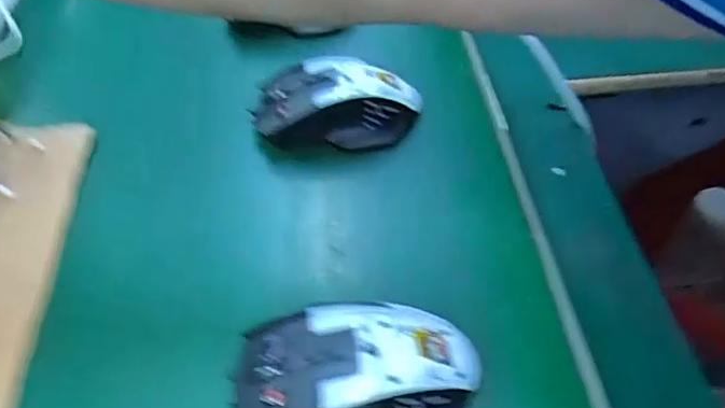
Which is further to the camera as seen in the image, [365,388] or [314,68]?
[314,68]

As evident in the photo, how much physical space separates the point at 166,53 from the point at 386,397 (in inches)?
14.36

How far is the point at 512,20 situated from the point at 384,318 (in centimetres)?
14.8

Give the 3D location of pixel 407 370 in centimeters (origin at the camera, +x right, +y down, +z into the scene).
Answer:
(2.0, 7.6, 28.8)

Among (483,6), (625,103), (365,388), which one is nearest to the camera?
(483,6)

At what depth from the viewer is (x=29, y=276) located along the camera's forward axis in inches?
14.57

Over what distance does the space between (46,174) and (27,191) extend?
0.016 meters

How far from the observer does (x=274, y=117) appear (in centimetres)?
42.2

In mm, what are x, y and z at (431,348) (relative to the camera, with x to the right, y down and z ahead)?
(33, 70, 307)

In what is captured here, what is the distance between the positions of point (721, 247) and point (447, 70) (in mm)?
1056

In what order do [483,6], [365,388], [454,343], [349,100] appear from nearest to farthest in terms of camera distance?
[483,6] < [365,388] < [454,343] < [349,100]

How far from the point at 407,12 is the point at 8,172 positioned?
0.302m

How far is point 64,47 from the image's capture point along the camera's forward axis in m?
0.547

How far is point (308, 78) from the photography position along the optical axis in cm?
41.9

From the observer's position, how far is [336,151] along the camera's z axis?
428 mm

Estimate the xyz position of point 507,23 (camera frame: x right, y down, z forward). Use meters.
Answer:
(0.059, -0.073, 0.252)

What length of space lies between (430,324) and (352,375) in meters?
0.057

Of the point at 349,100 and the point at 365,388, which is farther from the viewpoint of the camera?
the point at 349,100

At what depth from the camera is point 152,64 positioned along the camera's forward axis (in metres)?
0.527

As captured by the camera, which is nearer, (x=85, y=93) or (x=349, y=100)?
(x=349, y=100)

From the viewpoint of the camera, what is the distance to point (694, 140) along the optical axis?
0.527 m

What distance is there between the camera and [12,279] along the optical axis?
36.6 centimetres

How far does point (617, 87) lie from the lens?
1.514 feet
